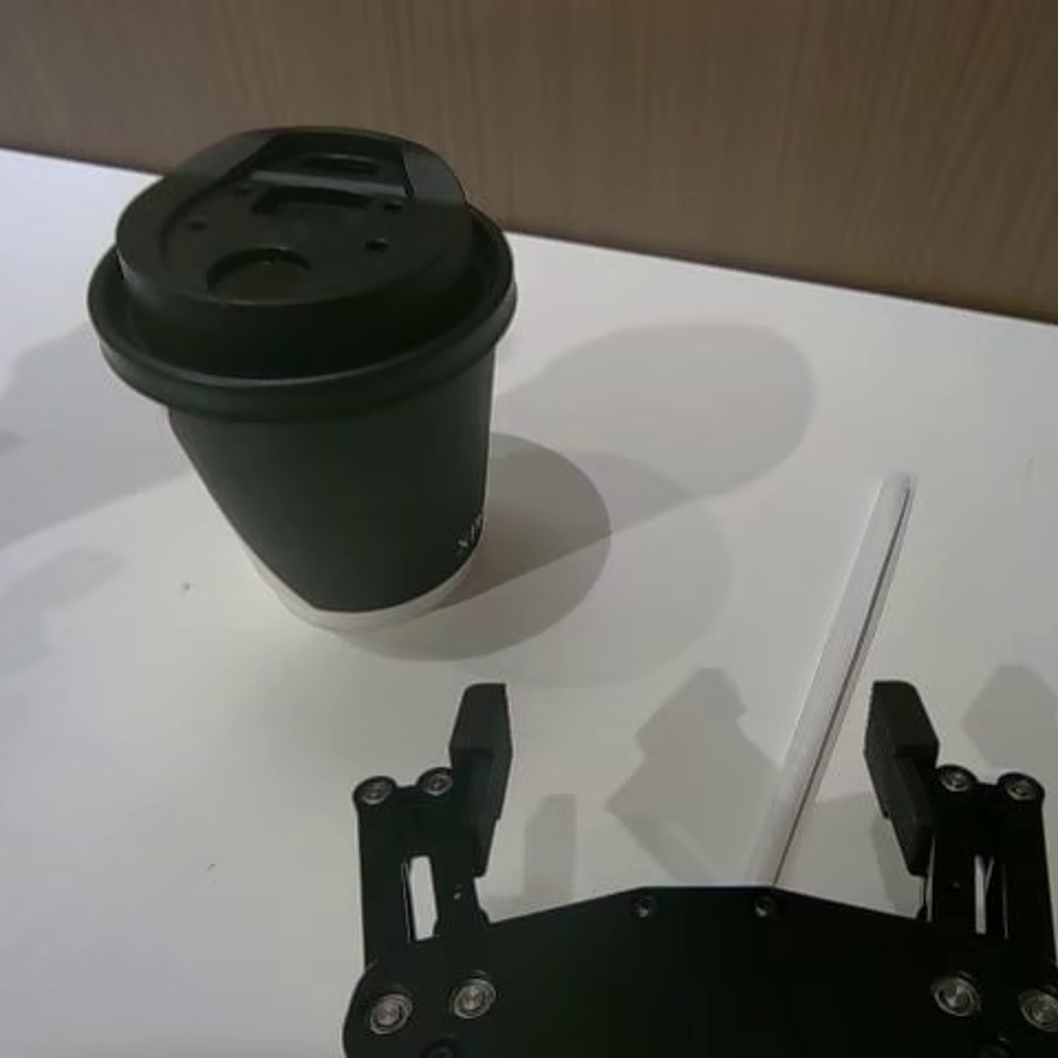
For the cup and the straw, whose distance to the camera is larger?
The straw
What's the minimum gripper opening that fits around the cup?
8.6 centimetres
